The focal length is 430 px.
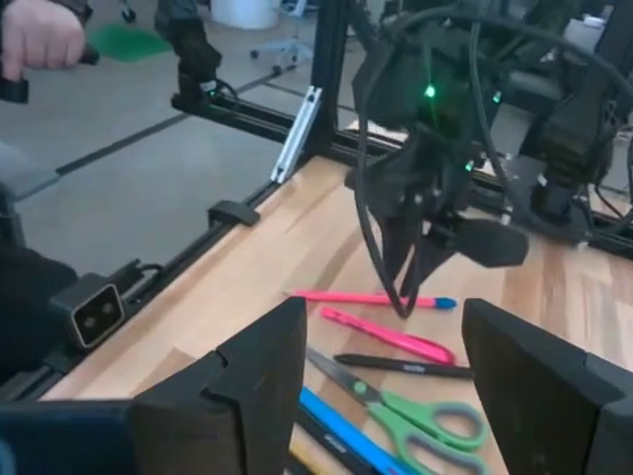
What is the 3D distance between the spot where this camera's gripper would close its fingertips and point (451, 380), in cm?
31.3

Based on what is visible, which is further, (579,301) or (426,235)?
(579,301)

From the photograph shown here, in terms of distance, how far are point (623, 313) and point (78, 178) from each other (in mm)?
2183

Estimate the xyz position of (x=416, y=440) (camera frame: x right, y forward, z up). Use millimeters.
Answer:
(78, 329, -159)

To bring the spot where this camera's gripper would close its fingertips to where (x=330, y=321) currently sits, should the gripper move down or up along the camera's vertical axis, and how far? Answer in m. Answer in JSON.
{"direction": "down", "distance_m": 0.063}

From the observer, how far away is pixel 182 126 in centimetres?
259.9

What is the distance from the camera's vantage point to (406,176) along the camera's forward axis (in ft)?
1.07

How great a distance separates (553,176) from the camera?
562 mm

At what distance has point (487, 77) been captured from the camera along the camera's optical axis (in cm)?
30.6

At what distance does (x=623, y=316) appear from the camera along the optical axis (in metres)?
0.47

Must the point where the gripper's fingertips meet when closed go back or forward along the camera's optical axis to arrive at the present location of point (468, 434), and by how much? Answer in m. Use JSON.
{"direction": "forward", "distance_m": 0.233}

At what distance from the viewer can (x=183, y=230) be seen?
1.83 meters

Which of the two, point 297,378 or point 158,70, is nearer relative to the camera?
point 297,378

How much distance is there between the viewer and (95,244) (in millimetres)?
1717

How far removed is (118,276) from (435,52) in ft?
1.04

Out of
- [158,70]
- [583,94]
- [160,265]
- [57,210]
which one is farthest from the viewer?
[158,70]

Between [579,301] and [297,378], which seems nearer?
[297,378]

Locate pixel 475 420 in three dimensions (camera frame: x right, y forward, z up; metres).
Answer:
(0.134, 0.350, -0.154)

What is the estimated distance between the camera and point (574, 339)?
43.3 cm

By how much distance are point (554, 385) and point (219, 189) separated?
2.11 m

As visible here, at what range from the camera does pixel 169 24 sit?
68.3 cm

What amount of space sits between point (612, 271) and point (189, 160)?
82.39 inches

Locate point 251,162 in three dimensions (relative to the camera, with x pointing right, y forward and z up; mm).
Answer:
(-346, 2328, 399)

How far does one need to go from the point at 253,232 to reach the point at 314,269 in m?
0.09

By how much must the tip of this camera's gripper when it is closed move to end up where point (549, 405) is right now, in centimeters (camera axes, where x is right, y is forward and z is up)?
(2.0, -4.2, -0.8)

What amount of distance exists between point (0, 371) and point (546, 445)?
94.2 cm

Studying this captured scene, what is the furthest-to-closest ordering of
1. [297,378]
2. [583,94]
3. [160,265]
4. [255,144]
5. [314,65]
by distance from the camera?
1. [255,144]
2. [314,65]
3. [583,94]
4. [160,265]
5. [297,378]
